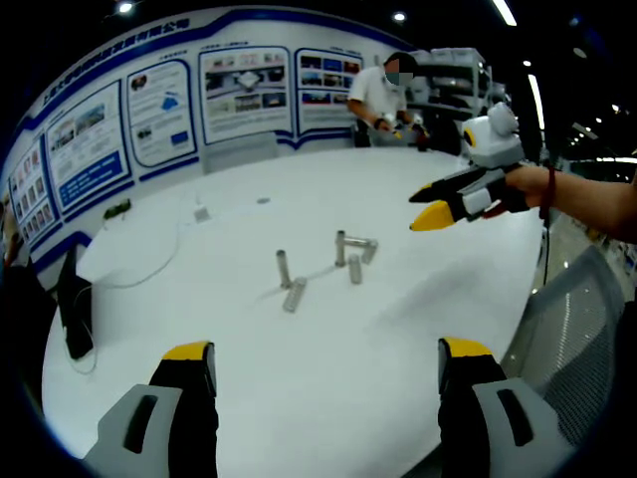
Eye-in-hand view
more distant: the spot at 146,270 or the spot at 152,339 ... The spot at 146,270
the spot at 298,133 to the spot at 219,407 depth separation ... 202.9 centimetres
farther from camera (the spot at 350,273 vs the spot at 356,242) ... The spot at 356,242
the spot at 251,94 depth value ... 166.0 centimetres
